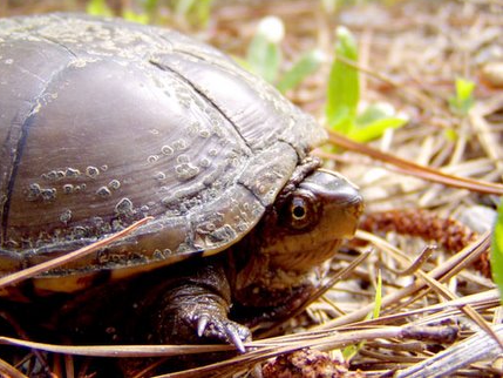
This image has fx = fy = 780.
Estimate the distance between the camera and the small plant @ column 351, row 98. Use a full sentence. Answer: The distance from the camera to the small plant @ column 351, row 98 is 210 mm.
